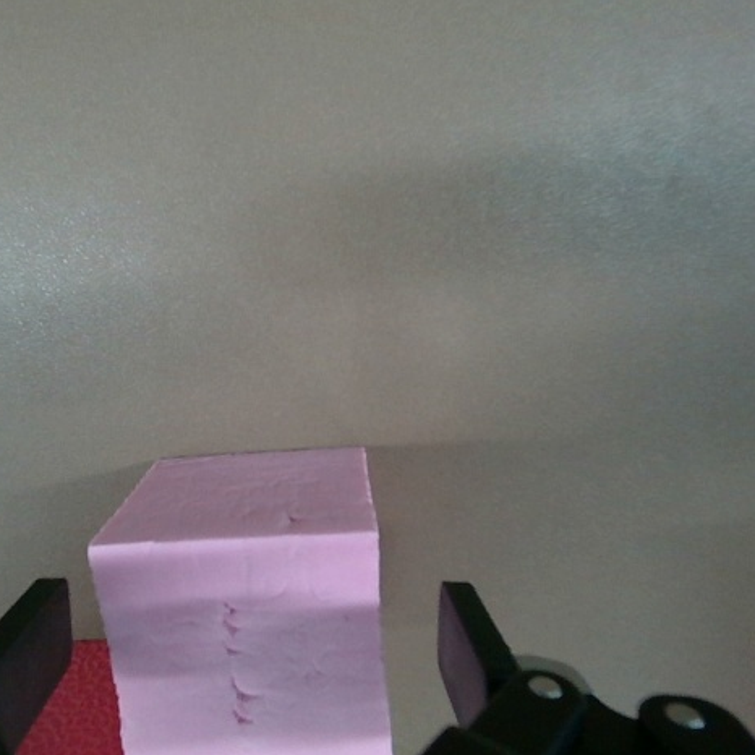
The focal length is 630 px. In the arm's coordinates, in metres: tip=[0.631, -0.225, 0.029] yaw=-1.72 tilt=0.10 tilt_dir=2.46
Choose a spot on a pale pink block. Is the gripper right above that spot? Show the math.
Pale pink block: at (235, 563)
Where the gripper would land: (254, 616)
Gap right in the picture ≈ 0.000 m
Gap up in the picture ≈ 0.027 m
Picture right, in the arm's axes = (cos(yaw), sin(yaw)) = (cos(-1.72), sin(-1.72)) = (-0.149, -0.989)
Picture up, in the arm's axes = (-sin(yaw), cos(yaw)) = (0.989, -0.149)
Move = gap right × picture right + gap up × picture up = 0.000 × (-0.149, -0.989) + 0.027 × (0.989, -0.149) = (0.027, -0.004) m
Target = tip + move = (0.631, -0.225) + (0.027, -0.004) = (0.658, -0.229) m
Distance to move = √(0.027² + (-0.004)²) = 0.027 m
Lined up (within 0.02 m)? 0.027 ≥ 0.02, so no
